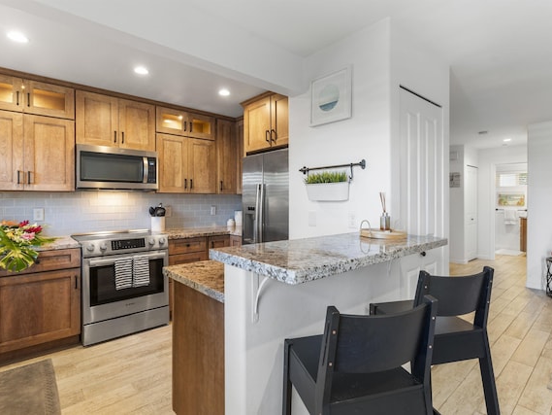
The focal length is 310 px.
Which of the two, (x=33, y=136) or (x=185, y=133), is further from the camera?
(x=185, y=133)

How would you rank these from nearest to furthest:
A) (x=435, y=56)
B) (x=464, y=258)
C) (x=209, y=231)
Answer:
(x=435, y=56) → (x=209, y=231) → (x=464, y=258)

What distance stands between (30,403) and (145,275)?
4.24 ft

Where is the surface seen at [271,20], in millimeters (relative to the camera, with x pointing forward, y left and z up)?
(2066, 32, 1232)

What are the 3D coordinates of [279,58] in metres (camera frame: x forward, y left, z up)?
(2.44, -0.03, 1.16)

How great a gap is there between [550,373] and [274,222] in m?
2.46

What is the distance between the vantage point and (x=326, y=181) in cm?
239

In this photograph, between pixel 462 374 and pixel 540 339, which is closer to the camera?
pixel 462 374

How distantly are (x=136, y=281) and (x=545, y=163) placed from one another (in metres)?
5.58

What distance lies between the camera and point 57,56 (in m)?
2.50

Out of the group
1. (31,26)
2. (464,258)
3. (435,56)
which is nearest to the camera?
(31,26)

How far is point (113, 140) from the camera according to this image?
10.8ft

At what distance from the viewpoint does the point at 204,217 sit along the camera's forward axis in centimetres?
434

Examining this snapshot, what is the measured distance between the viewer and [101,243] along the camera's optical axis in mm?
2871

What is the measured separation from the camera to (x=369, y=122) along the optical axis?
218 centimetres

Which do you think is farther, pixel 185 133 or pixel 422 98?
pixel 185 133

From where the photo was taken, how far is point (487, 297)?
1.34 m

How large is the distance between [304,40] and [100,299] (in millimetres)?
2839

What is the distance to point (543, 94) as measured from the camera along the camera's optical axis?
11.1ft

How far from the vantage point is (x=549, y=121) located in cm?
442

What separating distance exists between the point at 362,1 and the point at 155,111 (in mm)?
2566

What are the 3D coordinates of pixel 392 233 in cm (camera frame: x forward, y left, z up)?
(168, -63, -14)

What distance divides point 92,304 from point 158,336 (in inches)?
26.3
